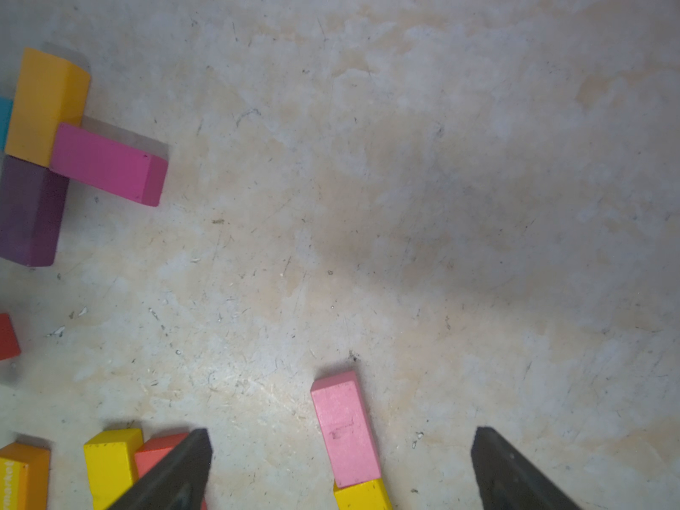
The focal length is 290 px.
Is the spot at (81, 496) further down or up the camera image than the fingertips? down
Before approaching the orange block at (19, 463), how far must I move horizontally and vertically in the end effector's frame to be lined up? left: 0.213 meters, then down: 0.101 meters
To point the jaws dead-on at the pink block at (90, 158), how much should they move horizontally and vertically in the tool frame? left: 0.149 meters, then up: 0.066 meters
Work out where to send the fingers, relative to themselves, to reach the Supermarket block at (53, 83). left: 0.166 meters, then up: 0.102 meters, then forward: 0.124 meters
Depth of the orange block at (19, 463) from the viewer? about 0.186 meters
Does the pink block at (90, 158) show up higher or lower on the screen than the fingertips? higher
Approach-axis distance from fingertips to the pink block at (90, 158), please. about 0.110 meters
